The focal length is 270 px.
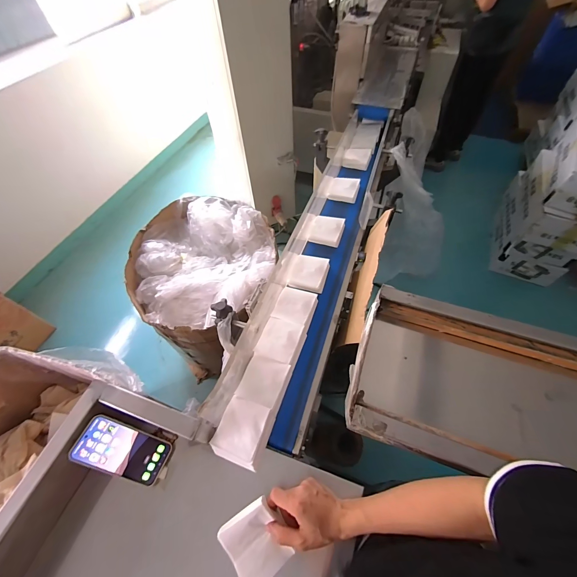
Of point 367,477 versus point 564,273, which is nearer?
point 367,477

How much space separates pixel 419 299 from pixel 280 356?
1.120 ft

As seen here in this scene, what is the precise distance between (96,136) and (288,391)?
253.0 centimetres

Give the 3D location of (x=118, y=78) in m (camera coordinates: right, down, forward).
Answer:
(-1.242, -1.537, 2.010)

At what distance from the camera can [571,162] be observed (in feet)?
4.041

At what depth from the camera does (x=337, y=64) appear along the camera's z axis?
120.3 cm

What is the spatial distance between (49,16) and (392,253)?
7.779ft

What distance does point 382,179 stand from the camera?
1053 millimetres

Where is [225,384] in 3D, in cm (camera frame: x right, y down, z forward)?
(-12.0, 18.2, 52.7)

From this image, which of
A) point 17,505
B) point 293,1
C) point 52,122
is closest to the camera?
point 17,505

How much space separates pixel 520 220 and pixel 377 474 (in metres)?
1.483

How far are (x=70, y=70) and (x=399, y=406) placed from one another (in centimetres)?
348.4

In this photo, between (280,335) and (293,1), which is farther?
(293,1)

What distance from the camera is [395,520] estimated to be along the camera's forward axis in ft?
1.328

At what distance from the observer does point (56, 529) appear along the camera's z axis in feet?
1.634

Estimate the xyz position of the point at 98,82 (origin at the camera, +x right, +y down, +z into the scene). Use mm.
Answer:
(-1333, -1446, 1925)

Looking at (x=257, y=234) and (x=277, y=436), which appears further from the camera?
(x=257, y=234)

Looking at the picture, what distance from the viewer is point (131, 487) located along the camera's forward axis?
502 mm

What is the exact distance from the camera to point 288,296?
68.9 cm

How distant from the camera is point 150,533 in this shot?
49.0 cm

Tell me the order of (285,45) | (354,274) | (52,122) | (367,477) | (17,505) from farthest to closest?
(52,122)
(285,45)
(367,477)
(354,274)
(17,505)

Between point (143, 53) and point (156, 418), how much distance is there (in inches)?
104.52

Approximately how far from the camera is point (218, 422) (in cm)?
55.8
